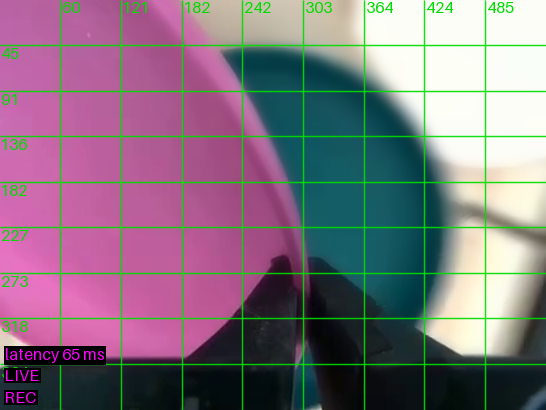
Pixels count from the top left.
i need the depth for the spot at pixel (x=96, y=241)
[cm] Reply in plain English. Measured from the camera, the spot at pixel (x=96, y=241) is 13.4 centimetres away.
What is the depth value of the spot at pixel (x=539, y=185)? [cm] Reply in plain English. From where the picture was taken, the spot at pixel (x=539, y=185) is about 28.9 centimetres away.
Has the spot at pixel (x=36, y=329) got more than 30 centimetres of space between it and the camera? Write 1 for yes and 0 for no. 0
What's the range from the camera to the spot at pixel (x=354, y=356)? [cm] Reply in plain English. The distance from the camera to the spot at pixel (x=354, y=356) is 6.2 centimetres.
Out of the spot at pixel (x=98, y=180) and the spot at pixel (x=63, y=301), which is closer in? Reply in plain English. Comparing the spot at pixel (x=98, y=180) and the spot at pixel (x=63, y=301), the smaller distance from the camera belongs to the spot at pixel (x=98, y=180).
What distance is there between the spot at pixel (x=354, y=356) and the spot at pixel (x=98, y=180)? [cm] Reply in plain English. Taking depth into account, the spot at pixel (x=354, y=356) and the spot at pixel (x=98, y=180) are 9.3 centimetres apart.
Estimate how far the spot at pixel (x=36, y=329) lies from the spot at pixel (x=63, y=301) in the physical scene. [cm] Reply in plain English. From the spot at pixel (x=63, y=301) to the spot at pixel (x=36, y=329) it is 2.0 centimetres.
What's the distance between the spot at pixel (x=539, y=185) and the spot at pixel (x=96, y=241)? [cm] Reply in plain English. The spot at pixel (x=96, y=241) lies at a distance from the spot at pixel (x=539, y=185) of about 29.8 centimetres.
